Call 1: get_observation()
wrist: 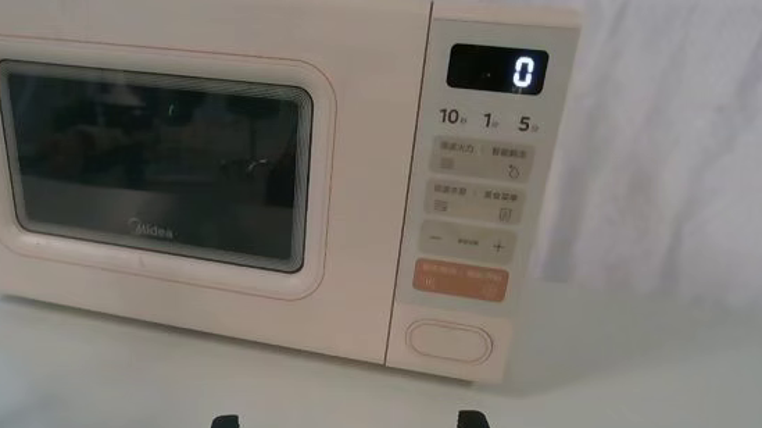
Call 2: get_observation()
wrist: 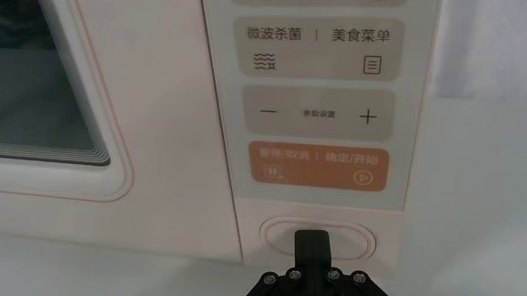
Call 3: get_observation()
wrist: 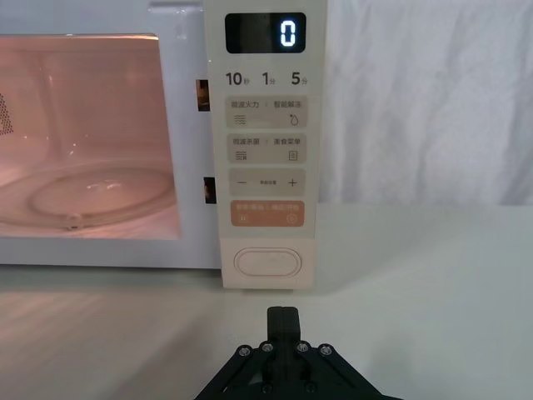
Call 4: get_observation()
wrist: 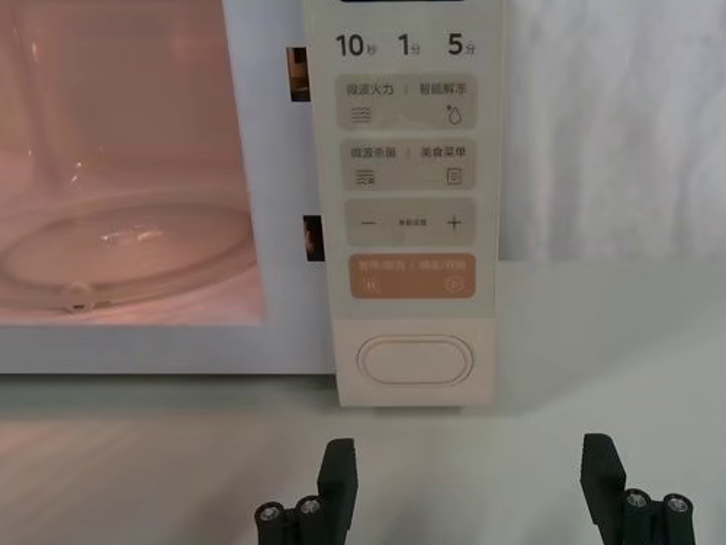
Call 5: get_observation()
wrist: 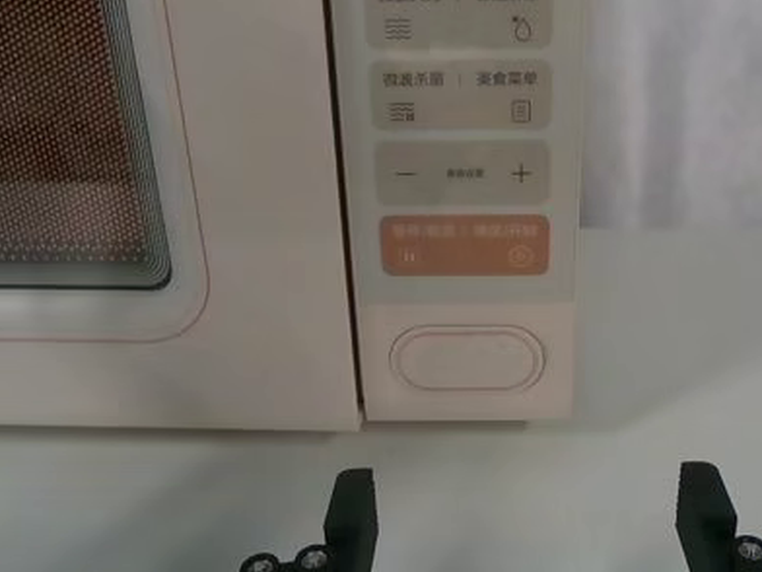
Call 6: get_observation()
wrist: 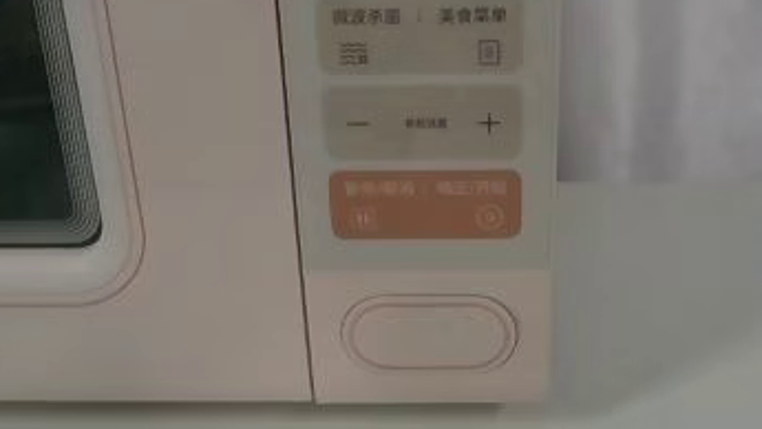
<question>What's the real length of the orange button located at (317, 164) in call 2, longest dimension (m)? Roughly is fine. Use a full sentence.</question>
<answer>The estimate for the length of the orange button located at (317, 164) in call 2 is 0.06 m.</answer>
